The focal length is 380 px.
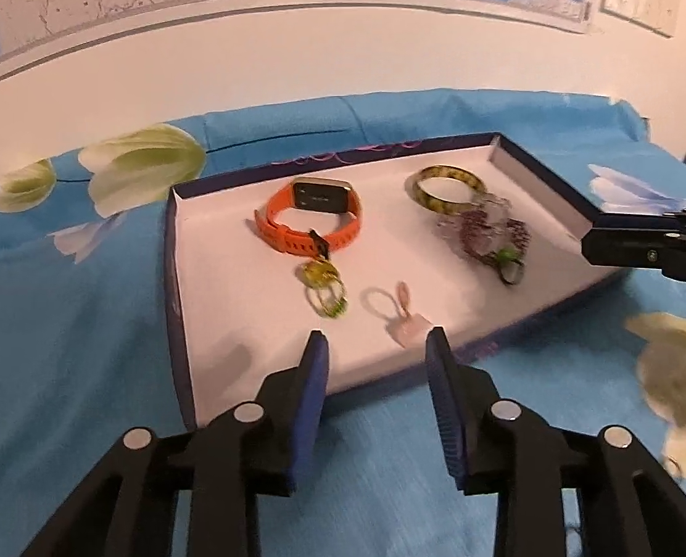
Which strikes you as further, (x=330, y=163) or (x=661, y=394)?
(x=330, y=163)

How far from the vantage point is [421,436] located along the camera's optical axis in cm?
16.6

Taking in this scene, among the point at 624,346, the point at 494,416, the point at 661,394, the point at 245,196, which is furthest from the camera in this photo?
the point at 245,196

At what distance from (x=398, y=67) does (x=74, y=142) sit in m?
0.336

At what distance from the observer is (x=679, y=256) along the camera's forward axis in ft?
0.385

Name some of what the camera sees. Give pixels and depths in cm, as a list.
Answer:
- white-lined box (224, 339): 20.1 cm

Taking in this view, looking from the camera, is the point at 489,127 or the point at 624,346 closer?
the point at 624,346

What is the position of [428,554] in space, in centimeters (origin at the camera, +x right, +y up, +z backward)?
(3.2, -11.7, -12.6)

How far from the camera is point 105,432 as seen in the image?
15.5 centimetres

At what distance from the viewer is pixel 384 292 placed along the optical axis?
0.743ft

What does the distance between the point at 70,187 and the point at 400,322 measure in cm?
31.9

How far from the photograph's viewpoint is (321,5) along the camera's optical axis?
0.908ft

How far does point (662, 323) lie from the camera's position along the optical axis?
19.9cm

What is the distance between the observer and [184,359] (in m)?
0.167

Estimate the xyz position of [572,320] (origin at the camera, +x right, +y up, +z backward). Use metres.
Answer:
(0.144, -0.030, -0.209)

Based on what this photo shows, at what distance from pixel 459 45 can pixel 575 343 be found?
0.327 m

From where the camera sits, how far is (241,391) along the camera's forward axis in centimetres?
18.0

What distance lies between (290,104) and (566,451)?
13.68 inches
